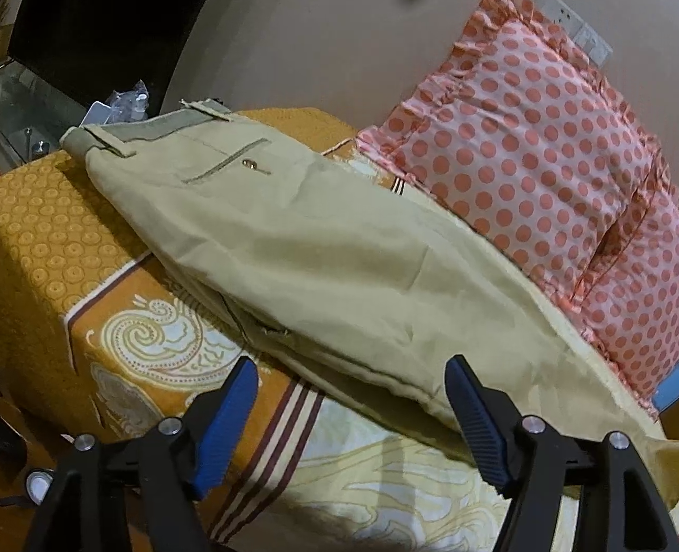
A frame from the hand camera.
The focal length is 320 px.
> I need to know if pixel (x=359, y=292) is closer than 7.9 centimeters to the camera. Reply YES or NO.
NO
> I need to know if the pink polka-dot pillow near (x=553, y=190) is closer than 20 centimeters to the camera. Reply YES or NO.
NO
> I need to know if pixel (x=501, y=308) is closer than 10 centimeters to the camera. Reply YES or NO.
NO
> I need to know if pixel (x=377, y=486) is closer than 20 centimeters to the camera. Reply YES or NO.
YES
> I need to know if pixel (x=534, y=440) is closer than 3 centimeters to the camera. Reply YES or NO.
NO
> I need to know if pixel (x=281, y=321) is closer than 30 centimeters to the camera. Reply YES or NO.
YES
